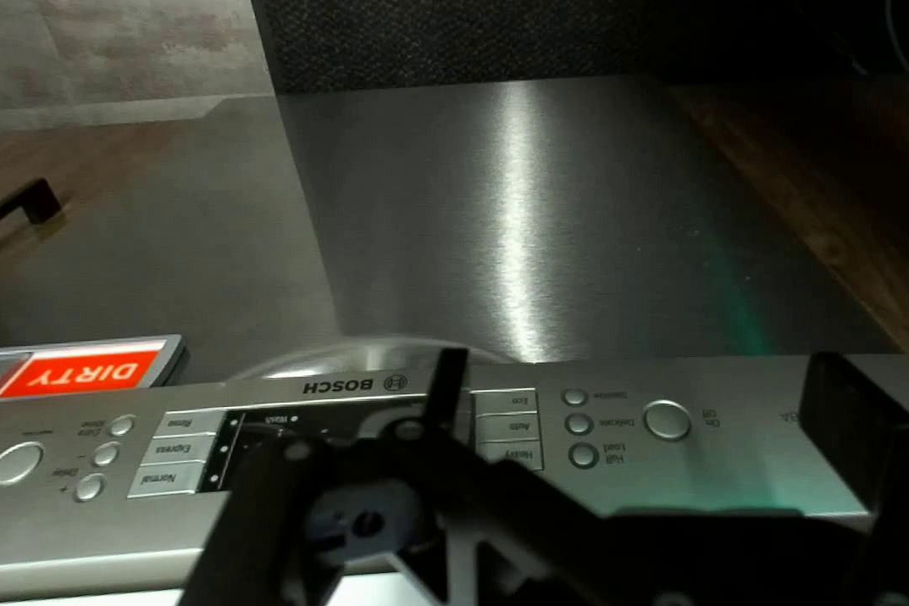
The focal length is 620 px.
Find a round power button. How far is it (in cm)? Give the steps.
Pixel: (667, 419)
Edge pixels: (644, 420), (690, 420)
Size in the image = 690 − 644 = 46 px
Real size ≈ 2.2 cm
Distance = focal length × real size / size in the image = 620 × 2.2 / 46 = 29.7 cm
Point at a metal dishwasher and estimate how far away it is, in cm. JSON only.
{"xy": [429, 211], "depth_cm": 51.6}
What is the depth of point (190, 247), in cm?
48.1
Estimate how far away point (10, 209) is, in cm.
54.8
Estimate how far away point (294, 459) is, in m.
0.104
